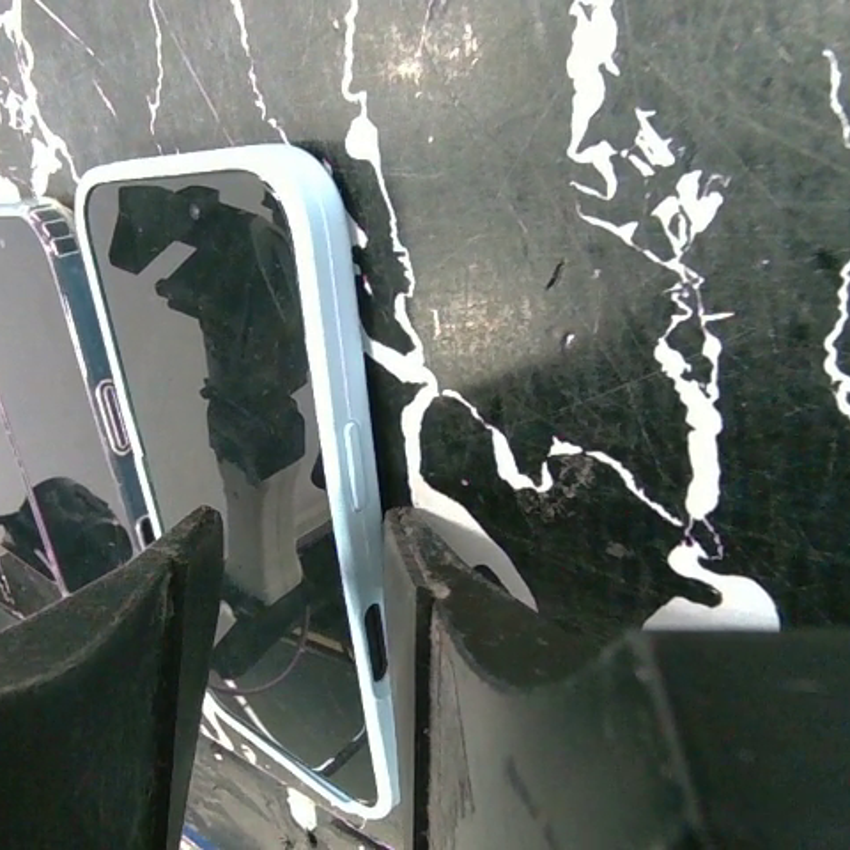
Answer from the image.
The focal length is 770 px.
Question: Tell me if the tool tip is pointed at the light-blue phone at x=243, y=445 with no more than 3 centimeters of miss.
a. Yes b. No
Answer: a

